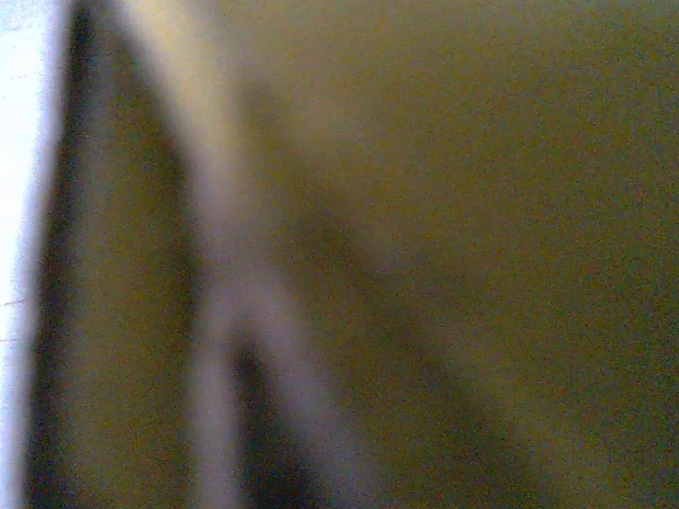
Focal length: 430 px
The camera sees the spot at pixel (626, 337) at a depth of 14.2cm.
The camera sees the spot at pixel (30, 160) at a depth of 17.5cm.
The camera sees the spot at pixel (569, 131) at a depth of 14.1cm.
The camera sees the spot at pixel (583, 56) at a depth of 13.9cm.
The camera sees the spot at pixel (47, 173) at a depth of 17.9cm.
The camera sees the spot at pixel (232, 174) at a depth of 14.0cm.
